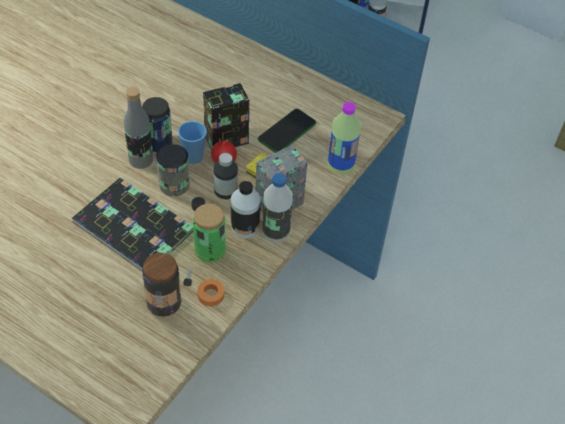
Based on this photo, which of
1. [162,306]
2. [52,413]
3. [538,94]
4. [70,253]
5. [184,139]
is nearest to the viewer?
[162,306]

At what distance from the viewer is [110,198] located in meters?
2.090

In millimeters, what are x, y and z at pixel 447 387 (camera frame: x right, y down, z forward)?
(497, 529, 2684)

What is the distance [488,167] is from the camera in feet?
10.648

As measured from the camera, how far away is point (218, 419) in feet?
8.489

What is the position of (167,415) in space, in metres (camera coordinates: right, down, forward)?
(-0.335, 0.592, 2.587)

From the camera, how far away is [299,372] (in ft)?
8.836

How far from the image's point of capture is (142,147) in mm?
2112

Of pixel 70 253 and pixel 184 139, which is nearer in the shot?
pixel 70 253

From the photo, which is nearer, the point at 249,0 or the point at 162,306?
the point at 162,306

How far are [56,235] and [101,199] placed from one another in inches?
5.32

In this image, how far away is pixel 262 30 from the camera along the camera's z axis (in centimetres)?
242.8

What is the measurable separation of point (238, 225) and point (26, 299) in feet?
1.614

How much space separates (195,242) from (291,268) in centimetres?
99.0

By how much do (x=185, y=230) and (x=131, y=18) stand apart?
0.786m

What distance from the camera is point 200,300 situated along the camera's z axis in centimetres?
193.2

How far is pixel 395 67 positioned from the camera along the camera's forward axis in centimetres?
223.3
